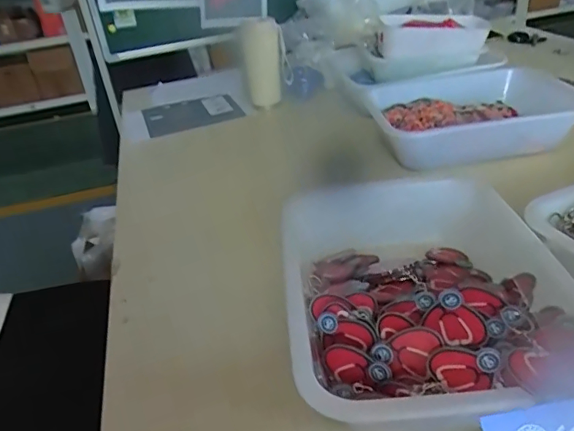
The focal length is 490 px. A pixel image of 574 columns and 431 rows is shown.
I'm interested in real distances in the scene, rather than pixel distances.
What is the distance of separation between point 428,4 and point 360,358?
3.838 ft

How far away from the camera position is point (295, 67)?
3.611 ft

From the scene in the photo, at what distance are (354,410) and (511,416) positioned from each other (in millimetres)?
182

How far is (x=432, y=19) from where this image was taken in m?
1.026

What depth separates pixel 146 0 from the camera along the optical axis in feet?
4.609

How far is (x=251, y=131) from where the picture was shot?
43.87 inches

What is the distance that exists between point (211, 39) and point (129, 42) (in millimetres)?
246

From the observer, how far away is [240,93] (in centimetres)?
118.8

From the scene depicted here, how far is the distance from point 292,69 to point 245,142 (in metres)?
0.194

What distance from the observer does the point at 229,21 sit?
4.487ft

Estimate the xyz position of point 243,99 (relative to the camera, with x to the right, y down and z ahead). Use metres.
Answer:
(-0.106, -0.279, 1.179)

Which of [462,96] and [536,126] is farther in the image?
[462,96]

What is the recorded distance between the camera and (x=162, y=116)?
1.154 m

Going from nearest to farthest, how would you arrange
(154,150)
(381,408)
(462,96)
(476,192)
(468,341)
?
(381,408)
(468,341)
(476,192)
(462,96)
(154,150)

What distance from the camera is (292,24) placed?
117.2 centimetres

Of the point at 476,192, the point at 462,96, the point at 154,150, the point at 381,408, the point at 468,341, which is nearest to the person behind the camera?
the point at 381,408

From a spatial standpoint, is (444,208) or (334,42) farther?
(334,42)

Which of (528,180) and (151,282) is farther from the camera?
(528,180)

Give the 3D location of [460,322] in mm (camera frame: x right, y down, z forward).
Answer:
(142, 87, 408)

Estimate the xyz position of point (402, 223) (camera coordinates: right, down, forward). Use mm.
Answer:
(144, 10, 618)

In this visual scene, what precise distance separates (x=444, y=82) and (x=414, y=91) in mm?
63

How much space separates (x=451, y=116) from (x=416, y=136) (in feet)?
0.427

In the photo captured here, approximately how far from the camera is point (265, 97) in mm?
1107
